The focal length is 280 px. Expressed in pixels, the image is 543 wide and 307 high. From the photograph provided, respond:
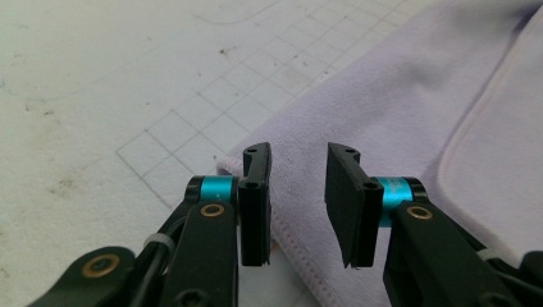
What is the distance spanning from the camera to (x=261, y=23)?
8.63 inches

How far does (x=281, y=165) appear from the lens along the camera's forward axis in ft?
0.435

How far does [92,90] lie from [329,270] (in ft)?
0.570

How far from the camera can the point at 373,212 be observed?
75mm

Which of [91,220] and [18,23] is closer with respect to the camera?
[91,220]

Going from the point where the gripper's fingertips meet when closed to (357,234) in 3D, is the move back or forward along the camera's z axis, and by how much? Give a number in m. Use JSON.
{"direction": "back", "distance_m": 0.037}

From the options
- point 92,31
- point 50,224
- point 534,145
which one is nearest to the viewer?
point 50,224

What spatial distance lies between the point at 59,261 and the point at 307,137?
12.6cm

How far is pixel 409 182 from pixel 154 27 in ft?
0.695

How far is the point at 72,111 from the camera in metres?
0.164

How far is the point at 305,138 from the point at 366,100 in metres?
0.051

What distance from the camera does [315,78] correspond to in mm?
187

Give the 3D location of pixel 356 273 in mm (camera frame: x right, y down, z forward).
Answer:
(31, 43, 100)

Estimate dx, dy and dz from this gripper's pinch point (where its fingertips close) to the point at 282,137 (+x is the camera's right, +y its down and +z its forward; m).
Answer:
(-0.004, -0.016, 0.028)

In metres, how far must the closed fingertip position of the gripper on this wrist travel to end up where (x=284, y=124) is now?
0.040

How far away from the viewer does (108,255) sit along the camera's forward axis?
0.058 m

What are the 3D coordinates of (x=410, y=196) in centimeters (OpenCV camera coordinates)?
(4.0, 1.2, 7.9)

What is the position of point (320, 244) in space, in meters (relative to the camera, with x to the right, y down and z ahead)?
(0.019, 0.036, 0.110)

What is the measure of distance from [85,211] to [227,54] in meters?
0.132

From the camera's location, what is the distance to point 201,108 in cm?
16.9

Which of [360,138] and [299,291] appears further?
[360,138]

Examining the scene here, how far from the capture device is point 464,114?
171 mm

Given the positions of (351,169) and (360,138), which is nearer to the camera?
(351,169)

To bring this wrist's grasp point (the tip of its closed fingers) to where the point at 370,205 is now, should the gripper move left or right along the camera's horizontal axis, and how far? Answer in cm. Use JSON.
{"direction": "right", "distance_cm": 1.7}

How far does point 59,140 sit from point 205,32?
0.122 metres

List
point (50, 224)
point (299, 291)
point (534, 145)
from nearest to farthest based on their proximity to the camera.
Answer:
point (299, 291)
point (50, 224)
point (534, 145)

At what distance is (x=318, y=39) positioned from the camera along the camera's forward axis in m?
0.211
